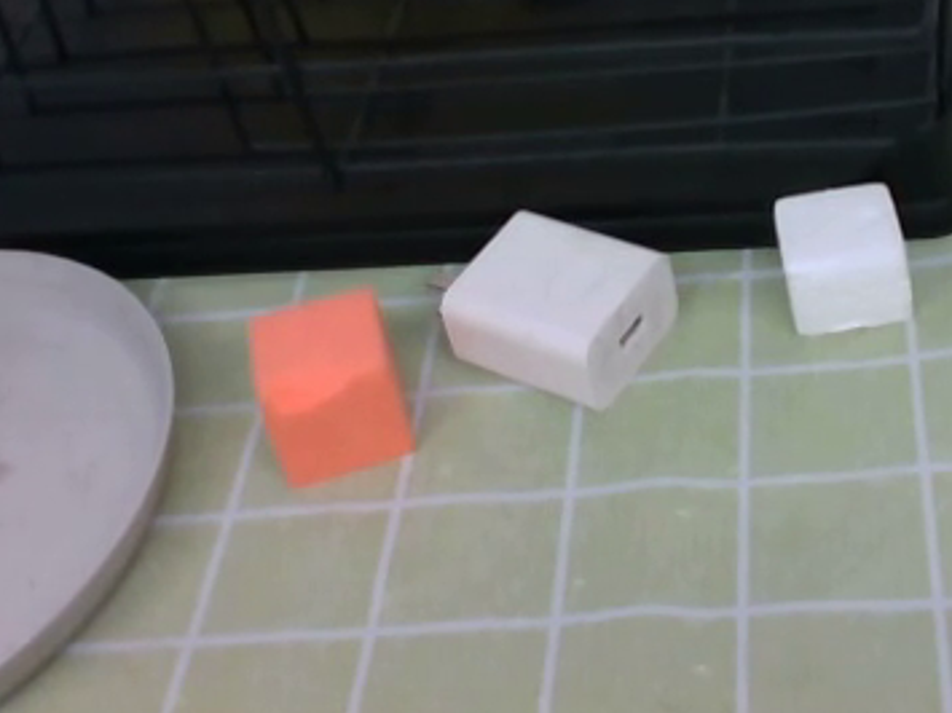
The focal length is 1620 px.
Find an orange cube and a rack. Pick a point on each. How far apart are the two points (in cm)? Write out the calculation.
Orange cube: pixel (325, 371), depth: about 45.3 cm
Rack: pixel (663, 6), depth: about 61.0 cm
Difference in the image plane: about 15.0 cm
Depth difference = 61.0 - 45.3 = 15.7 cm
Total distance = sqrt(difference in the image plane^2 + depth difference^2) = sqrt(15.0^2 + 15.7^2) = 21.7 cm
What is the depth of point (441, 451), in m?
0.474
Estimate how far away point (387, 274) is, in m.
0.532
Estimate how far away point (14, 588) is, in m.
0.454
